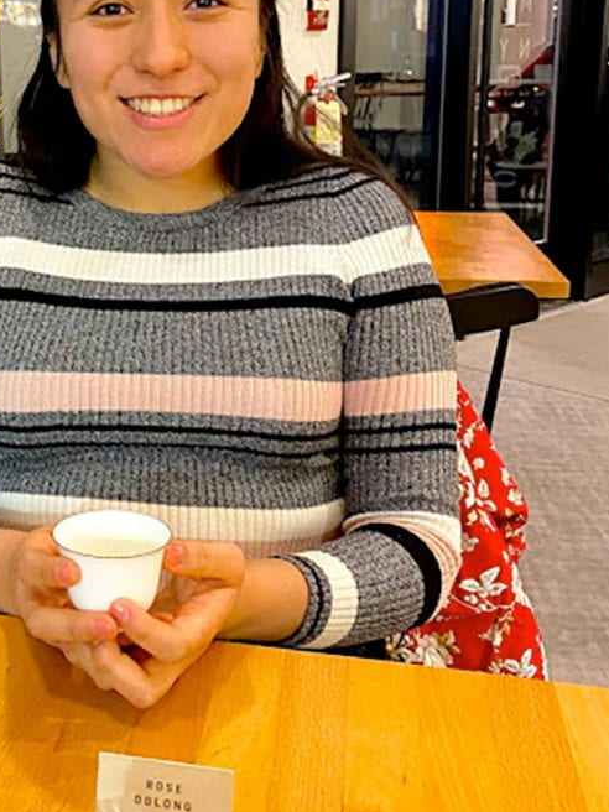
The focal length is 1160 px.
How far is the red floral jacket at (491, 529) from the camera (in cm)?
131.7
